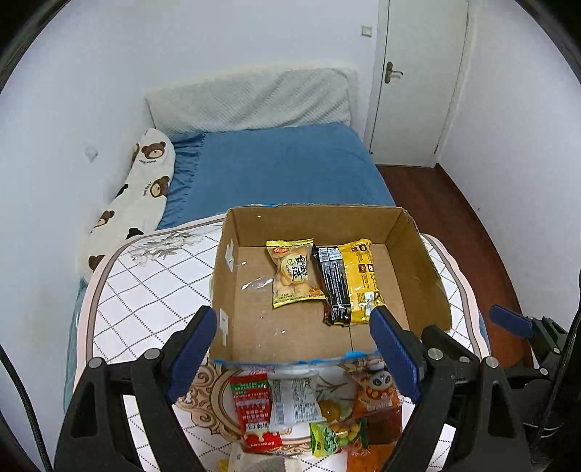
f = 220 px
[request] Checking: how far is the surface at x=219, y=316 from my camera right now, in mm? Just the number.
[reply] 275
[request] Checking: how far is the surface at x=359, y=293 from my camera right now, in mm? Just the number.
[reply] 345
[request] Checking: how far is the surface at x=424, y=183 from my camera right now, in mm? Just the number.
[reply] 1758
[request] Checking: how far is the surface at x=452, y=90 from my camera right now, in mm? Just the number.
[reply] 1165
